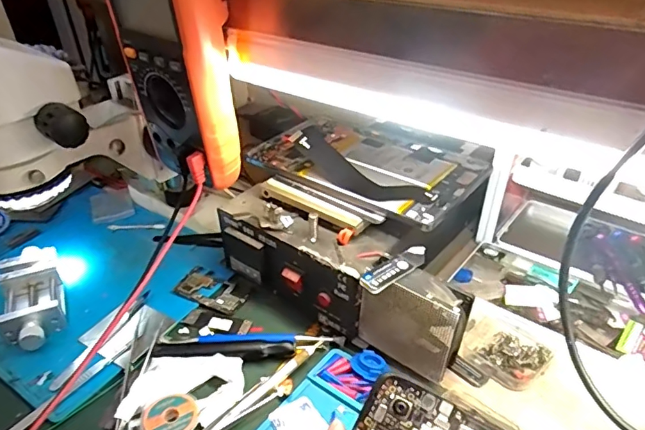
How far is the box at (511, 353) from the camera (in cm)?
41.5
